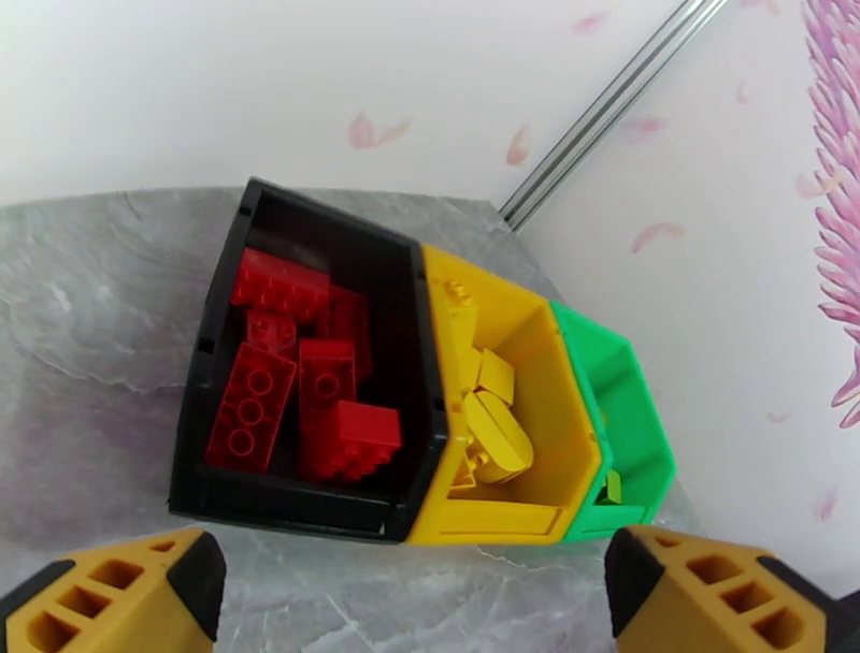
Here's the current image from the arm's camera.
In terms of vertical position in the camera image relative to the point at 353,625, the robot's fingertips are further up.
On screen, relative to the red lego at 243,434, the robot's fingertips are lower.
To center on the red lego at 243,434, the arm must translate left.
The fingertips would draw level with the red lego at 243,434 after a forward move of 104 millimetres.
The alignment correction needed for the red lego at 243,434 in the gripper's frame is 88 millimetres to the left and 53 millimetres down.
